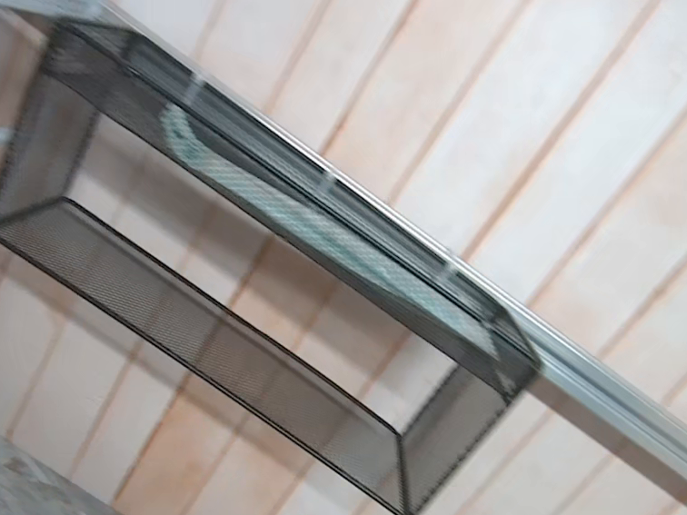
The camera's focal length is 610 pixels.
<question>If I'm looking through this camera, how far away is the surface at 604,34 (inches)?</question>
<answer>The surface at 604,34 sits about 19.1 inches away.</answer>
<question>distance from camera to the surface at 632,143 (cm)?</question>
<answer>50.0 centimetres from the camera.</answer>
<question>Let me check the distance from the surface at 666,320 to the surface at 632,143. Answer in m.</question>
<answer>Best guess: 0.138 metres.</answer>
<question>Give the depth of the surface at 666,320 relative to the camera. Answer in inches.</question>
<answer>The surface at 666,320 sits about 20.8 inches away.</answer>
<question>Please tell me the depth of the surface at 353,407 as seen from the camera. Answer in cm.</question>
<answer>It's 48.2 centimetres away.</answer>
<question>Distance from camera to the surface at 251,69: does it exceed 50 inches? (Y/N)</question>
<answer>N</answer>
